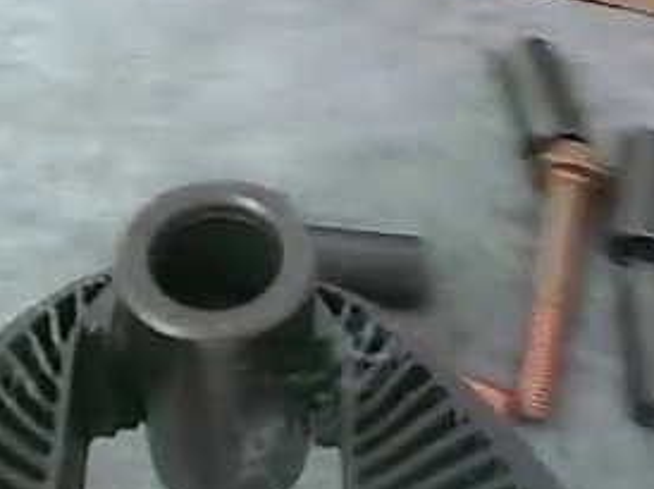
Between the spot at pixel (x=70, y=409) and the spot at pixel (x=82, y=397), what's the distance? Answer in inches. The distance is about 0.2 inches.
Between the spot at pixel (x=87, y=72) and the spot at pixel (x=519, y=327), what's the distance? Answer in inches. The distance is about 5.9 inches.
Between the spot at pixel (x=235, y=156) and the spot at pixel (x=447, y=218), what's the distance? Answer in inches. The distance is about 2.5 inches.
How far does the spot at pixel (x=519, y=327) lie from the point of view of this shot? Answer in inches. The spot at pixel (x=519, y=327) sits about 10.8 inches away.
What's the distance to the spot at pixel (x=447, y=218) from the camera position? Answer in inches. Estimated at 11.5 inches.
